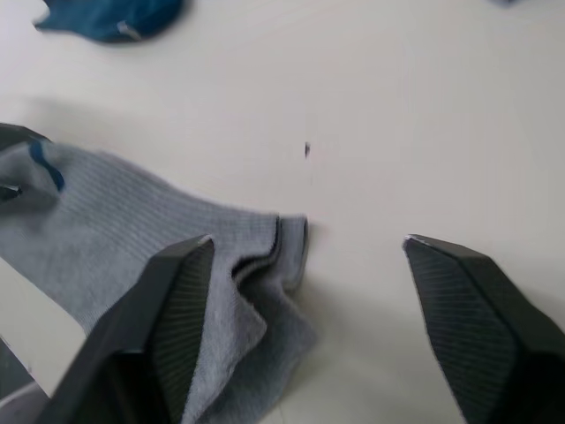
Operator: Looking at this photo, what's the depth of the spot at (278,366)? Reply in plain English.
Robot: Looking through the camera, the spot at (278,366) is about 12 centimeters away.
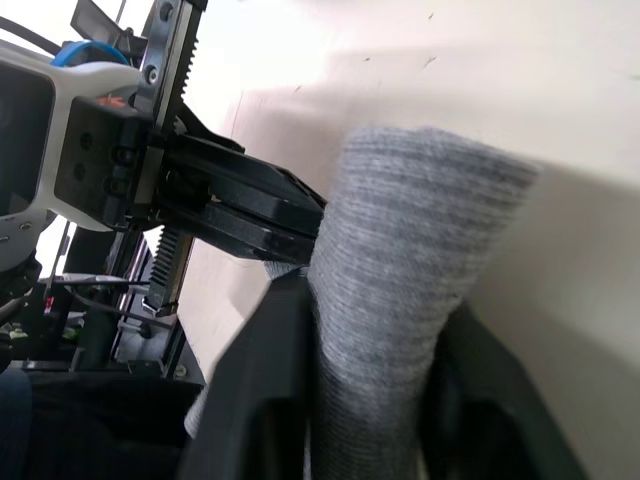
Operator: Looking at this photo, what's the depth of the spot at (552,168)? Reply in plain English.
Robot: Looking through the camera, the spot at (552,168) is about 9 centimeters away.
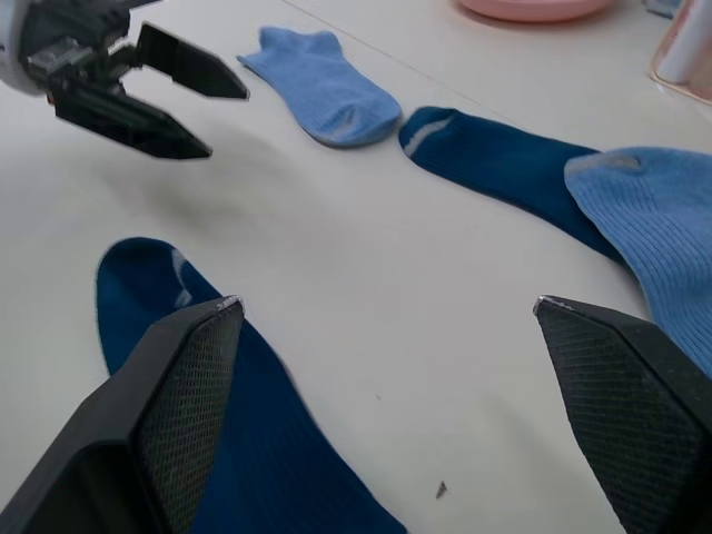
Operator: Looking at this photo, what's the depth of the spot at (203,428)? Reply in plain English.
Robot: Looking through the camera, the spot at (203,428) is about 8 centimeters away.
